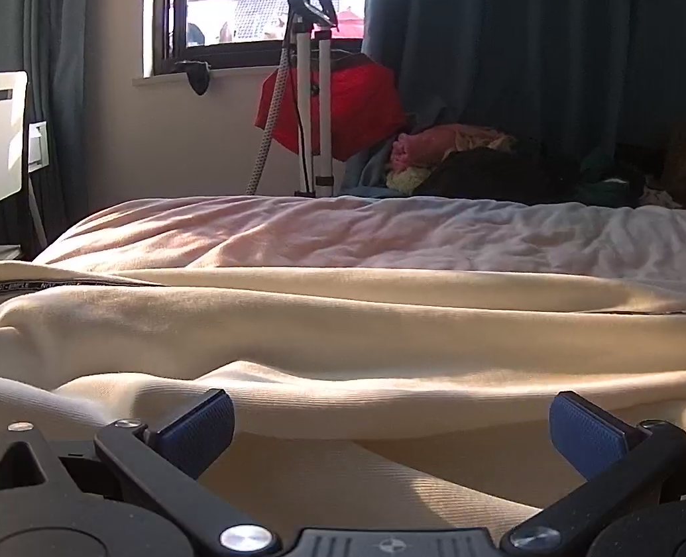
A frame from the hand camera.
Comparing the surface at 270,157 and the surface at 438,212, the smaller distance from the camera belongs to the surface at 438,212.
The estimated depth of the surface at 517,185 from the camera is 110.1 centimeters.
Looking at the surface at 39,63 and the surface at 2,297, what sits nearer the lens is the surface at 2,297.
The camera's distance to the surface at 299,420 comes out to 20.5 centimeters.
